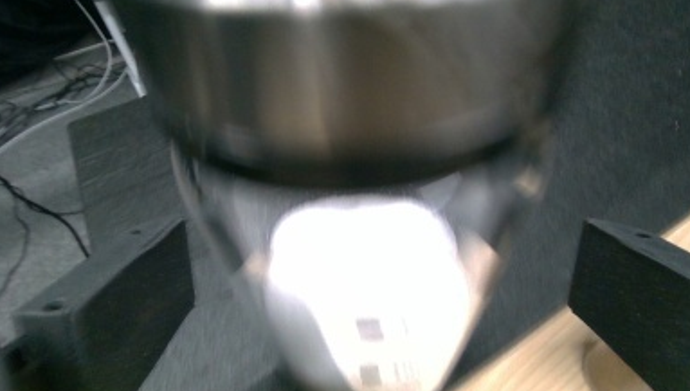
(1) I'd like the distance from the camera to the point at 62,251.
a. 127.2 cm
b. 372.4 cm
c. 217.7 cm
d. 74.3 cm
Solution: a
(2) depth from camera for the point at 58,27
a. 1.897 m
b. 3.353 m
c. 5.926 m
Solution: a
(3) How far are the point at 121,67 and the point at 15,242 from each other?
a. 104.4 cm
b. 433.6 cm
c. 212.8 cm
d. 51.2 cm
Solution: a
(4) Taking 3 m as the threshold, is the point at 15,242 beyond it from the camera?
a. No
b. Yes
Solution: a
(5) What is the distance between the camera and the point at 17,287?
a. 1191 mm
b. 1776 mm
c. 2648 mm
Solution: a
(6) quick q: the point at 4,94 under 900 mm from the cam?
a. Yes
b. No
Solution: b
